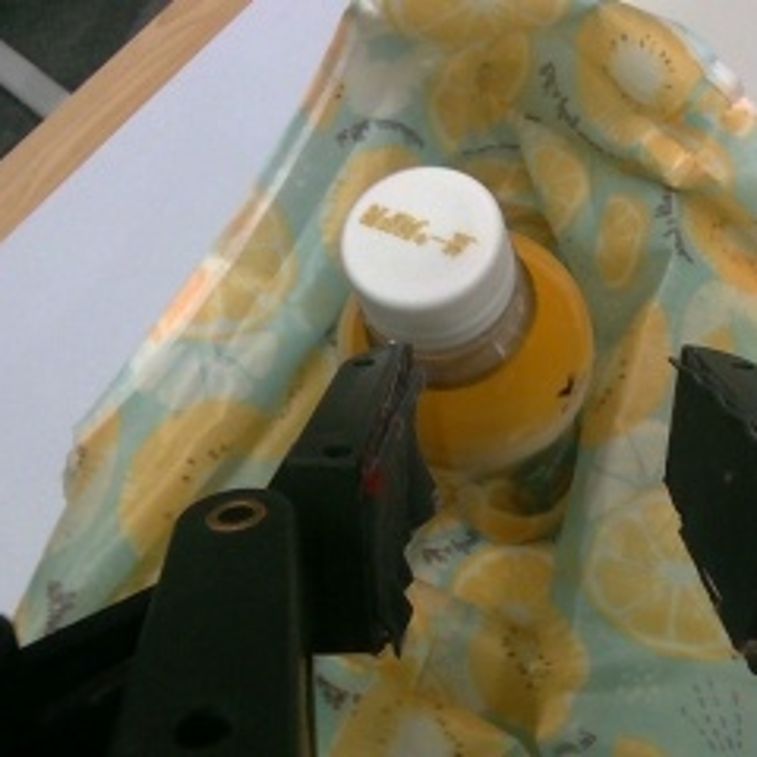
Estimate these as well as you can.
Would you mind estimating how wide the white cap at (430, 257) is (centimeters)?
about 2.8 cm
